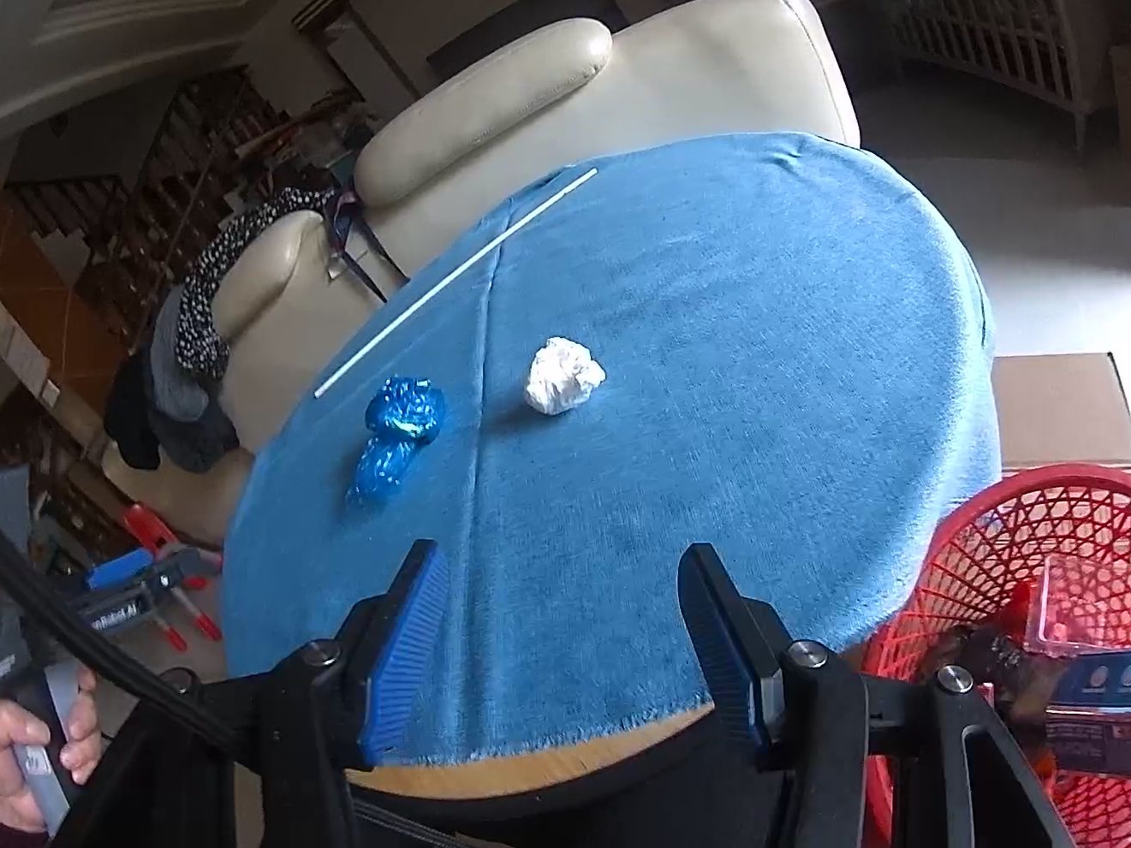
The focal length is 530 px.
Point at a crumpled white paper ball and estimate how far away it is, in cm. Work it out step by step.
Pixel: (562, 376)
Endpoints: (534, 408), (586, 347)
Apparent size = √((586 - 534)² + (408 - 347)²) = 80 px
Physical size ≈ 5.9 cm
Distance from the camera = focal length · physical size / apparent size = 530 · 5.9 / 80 = 39.1 cm
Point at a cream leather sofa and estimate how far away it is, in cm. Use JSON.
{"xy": [592, 100], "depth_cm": 76.3}
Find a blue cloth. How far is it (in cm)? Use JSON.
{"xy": [764, 323], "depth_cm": 34.7}
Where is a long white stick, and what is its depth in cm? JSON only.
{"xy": [456, 274], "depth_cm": 77.9}
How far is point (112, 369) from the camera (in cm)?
175.5
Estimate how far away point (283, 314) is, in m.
1.041
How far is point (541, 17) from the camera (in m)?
3.602
